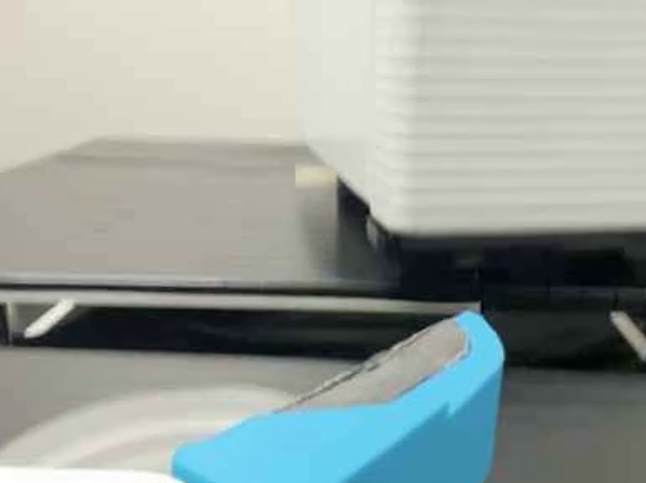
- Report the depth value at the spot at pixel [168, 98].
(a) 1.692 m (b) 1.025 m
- (b)
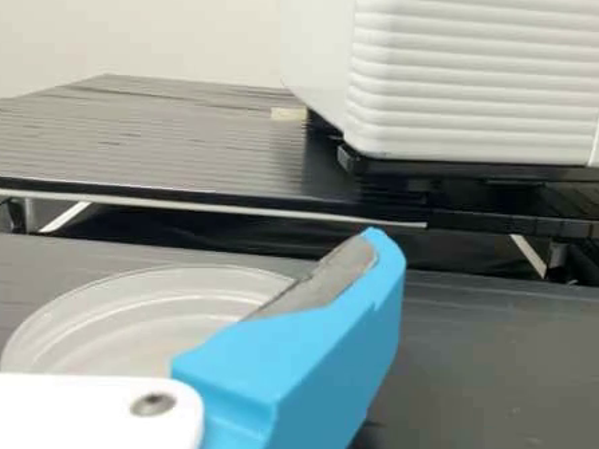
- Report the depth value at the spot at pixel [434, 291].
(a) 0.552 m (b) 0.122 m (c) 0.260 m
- (c)
